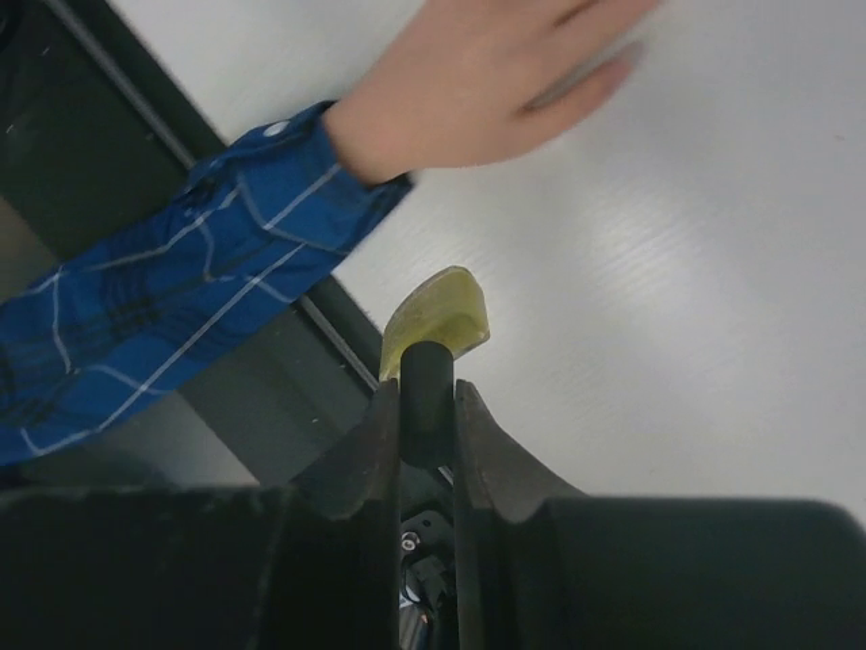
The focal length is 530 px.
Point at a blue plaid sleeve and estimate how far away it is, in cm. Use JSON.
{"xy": [127, 318], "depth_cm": 32.0}
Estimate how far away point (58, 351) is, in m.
0.337
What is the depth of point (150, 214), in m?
0.346
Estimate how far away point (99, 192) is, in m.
0.351
